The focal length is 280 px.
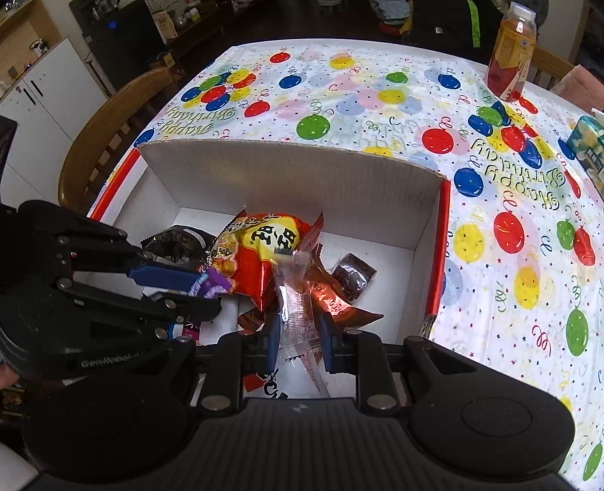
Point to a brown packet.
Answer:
[353, 277]

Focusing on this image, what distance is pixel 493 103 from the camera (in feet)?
1.074

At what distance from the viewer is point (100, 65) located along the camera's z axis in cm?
148.6

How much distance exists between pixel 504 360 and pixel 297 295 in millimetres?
209

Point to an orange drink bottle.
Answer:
(511, 56)

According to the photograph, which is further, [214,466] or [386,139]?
[386,139]

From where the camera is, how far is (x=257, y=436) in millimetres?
46

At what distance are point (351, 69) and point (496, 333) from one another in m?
0.449

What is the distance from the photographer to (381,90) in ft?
1.222

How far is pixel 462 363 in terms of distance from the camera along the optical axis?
0.225 ft

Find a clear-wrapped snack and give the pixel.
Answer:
(295, 298)

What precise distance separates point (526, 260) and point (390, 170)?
0.650 ft

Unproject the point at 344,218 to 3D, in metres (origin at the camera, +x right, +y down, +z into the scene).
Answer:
(0.040, -0.030, 0.250)

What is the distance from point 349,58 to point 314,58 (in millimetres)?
66

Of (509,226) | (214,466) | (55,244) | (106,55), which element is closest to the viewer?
(214,466)

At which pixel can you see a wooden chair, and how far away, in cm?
(98, 125), 47.9 cm

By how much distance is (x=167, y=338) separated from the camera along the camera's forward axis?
129mm

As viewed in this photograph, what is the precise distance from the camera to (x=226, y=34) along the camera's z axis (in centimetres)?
229.9

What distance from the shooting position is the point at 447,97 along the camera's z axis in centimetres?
35.1

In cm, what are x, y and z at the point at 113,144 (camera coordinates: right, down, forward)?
(-46.4, -26.8, 55.6)

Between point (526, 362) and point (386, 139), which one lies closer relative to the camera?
point (526, 362)
